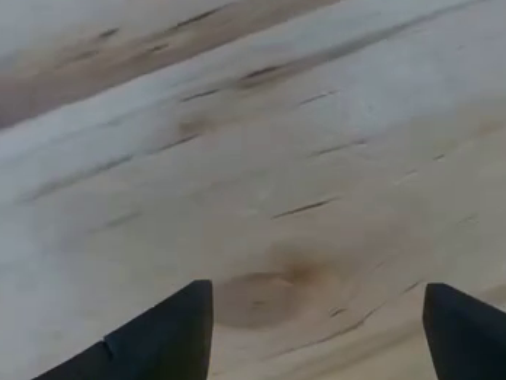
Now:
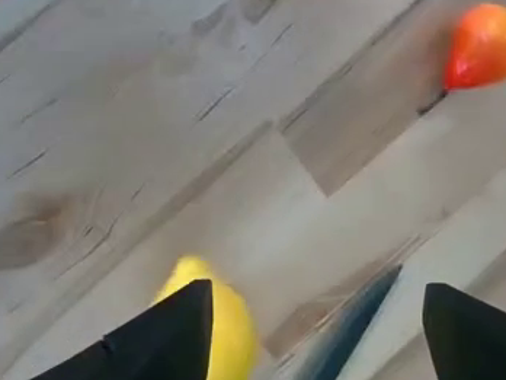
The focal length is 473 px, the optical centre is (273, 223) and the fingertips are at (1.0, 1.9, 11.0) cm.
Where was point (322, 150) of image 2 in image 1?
out of view
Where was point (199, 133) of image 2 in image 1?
out of view
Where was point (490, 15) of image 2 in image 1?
out of view
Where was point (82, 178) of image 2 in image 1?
[355, 248]
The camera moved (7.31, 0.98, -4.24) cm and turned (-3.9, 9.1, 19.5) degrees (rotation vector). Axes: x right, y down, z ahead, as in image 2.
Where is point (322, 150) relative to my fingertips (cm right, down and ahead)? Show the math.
In image 1: out of view, so can't triangulate
Depth ≈ 20.1 cm
Right of the camera = (x - centre x) * depth / focal length = (322 - 273) * 20.1 / 473 = 2.1 cm
Down from the camera = (y - centre y) * depth / focal length = (150 - 223) * 20.1 / 473 = -3.1 cm
Offset = (right, down, depth) - fingertips = (2.1, -3.1, 20.1) - (1.0, 1.9, 11.0) = (1.1, -5.0, 9.1) cm
Between the fingers? no
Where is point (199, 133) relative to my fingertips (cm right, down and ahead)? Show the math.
In image 1: out of view, so can't triangulate
Depth ≈ 18.4 cm
Right of the camera = (x - centre x) * depth / focal length = (199 - 273) * 18.4 / 473 = -2.9 cm
Down from the camera = (y - centre y) * depth / focal length = (133 - 223) * 18.4 / 473 = -3.5 cm
Offset = (right, down, depth) - fingertips = (-2.9, -3.5, 18.4) - (1.0, 1.9, 11.0) = (-3.9, -5.4, 7.4) cm
Between the fingers? no
